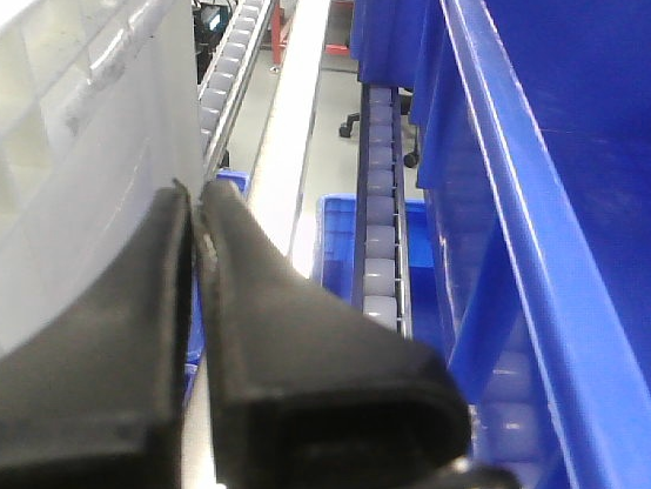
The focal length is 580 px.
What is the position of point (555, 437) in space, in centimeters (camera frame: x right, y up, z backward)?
(5.9, -5.0, -15.3)

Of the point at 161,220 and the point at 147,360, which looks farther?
the point at 161,220

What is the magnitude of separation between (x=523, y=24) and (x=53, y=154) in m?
0.404

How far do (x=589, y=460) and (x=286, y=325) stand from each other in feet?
0.259

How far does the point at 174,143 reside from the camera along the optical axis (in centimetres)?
34.2

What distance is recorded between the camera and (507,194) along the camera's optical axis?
181 mm

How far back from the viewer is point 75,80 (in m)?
0.189

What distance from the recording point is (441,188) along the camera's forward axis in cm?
37.3

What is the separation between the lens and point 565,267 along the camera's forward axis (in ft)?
0.497

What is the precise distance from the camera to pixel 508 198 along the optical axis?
0.590 feet

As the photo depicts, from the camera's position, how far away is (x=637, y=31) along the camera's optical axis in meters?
0.456

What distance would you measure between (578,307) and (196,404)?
0.180 meters

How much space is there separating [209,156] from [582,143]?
31.8 centimetres

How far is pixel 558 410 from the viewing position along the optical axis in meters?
0.131

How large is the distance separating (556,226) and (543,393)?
4.6cm

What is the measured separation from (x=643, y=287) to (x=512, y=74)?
0.230 m

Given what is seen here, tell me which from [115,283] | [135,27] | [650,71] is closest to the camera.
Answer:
[115,283]

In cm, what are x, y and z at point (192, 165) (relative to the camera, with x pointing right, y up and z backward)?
(-9.2, 5.5, -40.0)

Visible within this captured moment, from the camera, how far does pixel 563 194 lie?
0.174 m

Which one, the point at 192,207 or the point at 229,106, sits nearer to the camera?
the point at 192,207

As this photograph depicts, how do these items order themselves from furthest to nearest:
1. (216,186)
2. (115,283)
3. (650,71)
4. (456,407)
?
(650,71)
(216,186)
(115,283)
(456,407)

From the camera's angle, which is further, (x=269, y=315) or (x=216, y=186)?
(x=216, y=186)

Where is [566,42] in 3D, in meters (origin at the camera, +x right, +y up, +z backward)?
(0.196, 0.164, -0.474)
